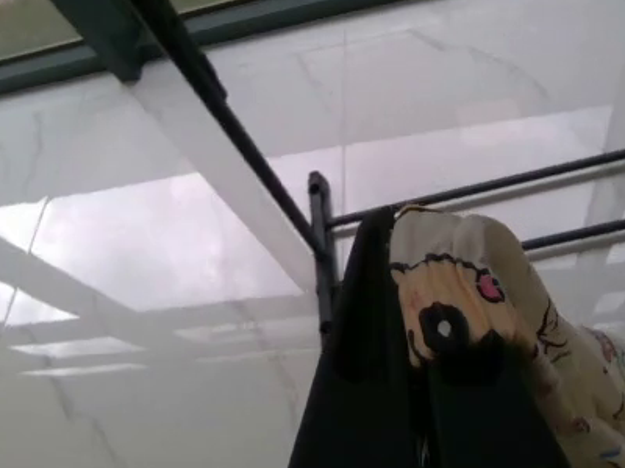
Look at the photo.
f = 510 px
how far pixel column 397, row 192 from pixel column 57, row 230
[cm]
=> 83.9cm
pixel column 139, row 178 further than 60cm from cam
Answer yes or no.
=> yes
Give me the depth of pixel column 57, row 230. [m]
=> 1.288m
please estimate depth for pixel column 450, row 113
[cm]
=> 108.6cm
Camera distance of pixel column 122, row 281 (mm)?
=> 1145mm
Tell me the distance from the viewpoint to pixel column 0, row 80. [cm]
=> 159.0cm
